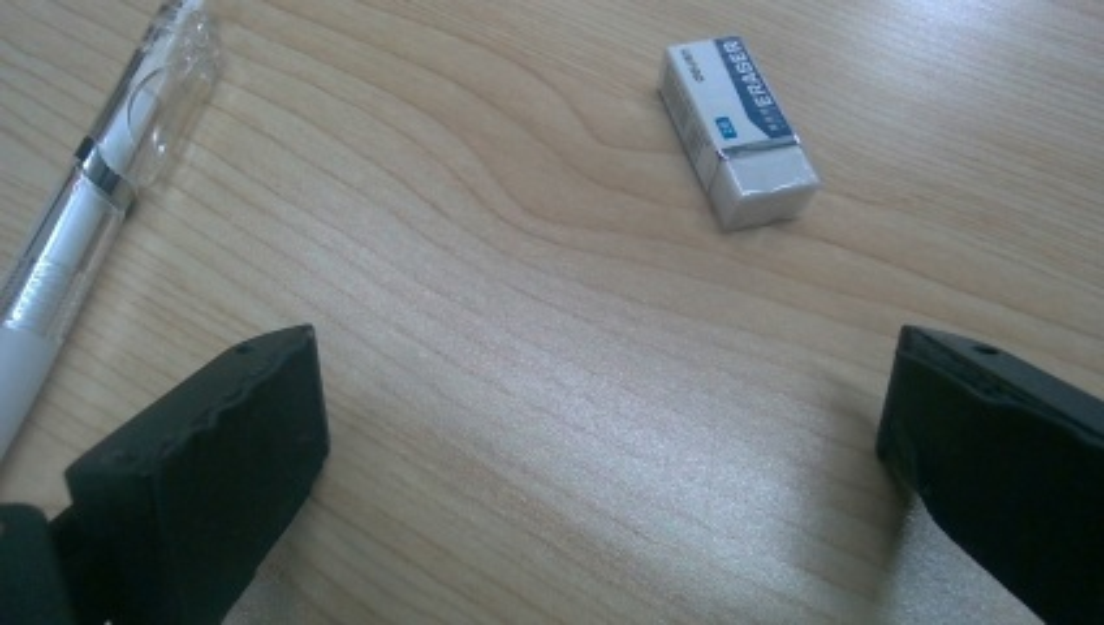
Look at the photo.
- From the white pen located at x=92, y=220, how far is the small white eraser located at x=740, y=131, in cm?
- 12.9 cm
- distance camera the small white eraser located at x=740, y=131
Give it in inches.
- 4.5 in
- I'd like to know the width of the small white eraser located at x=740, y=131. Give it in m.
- 0.020 m
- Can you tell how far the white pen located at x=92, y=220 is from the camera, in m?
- 0.109 m
